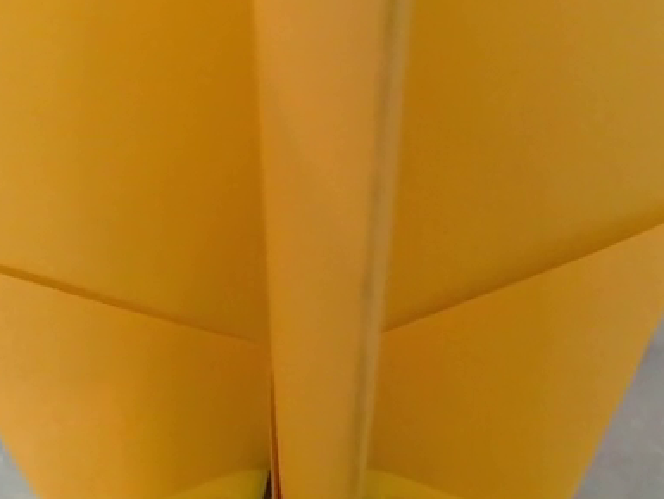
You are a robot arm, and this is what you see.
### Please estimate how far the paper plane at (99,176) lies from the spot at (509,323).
5.2 cm

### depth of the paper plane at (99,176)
8.0 cm

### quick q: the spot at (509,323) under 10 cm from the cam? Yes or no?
yes

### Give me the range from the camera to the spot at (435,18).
7.4 cm

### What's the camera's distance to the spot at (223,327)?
8.3 cm

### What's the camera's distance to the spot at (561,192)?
7.9 cm

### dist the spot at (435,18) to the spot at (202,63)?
2.6 cm

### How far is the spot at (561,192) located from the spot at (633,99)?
1.3 cm

